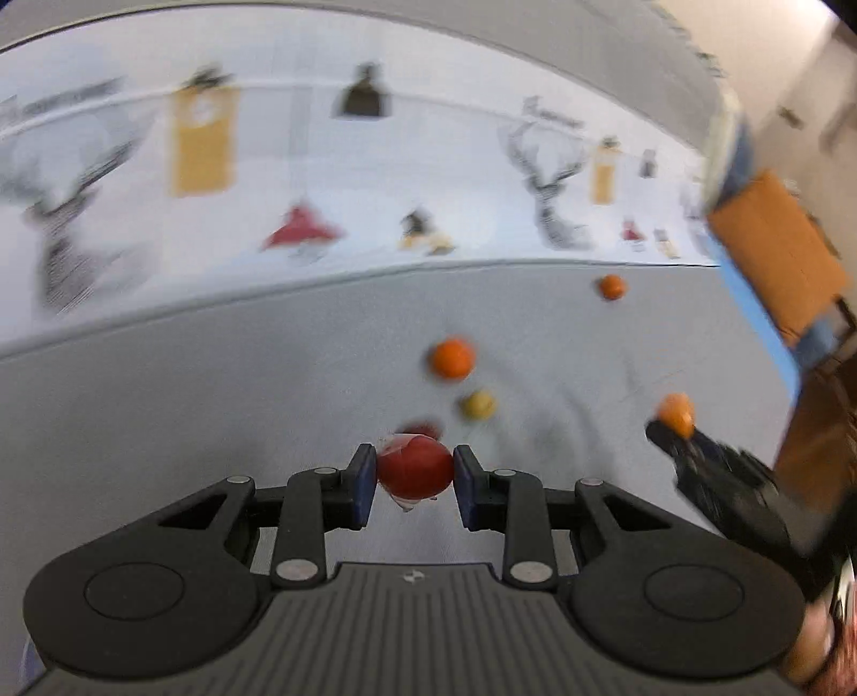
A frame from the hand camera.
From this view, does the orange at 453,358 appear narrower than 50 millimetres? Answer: yes
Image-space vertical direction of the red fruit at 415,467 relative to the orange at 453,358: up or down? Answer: down
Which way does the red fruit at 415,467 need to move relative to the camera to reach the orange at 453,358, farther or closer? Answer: farther
